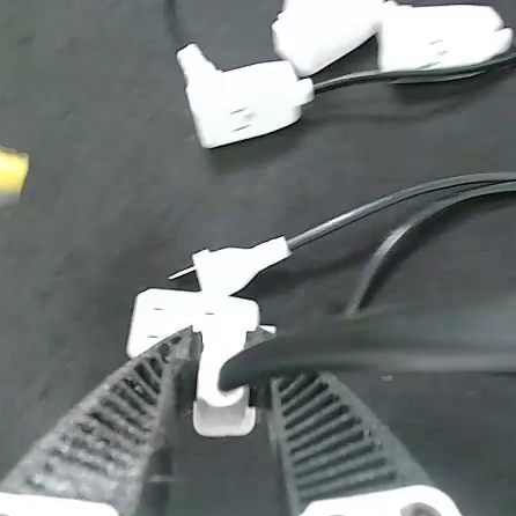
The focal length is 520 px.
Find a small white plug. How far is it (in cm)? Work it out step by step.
Position in the image: (432, 37)
Edge pixels: (378, 35), (511, 35)
Size in the image = 511 - 378 = 133 px
Real size ~ 6.5 cm
Distance = focal length * real size / size in the image = 520 * 6.5 / 133 = 25.4 cm
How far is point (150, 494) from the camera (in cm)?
8.6
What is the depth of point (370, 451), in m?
0.088
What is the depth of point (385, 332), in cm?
6.6
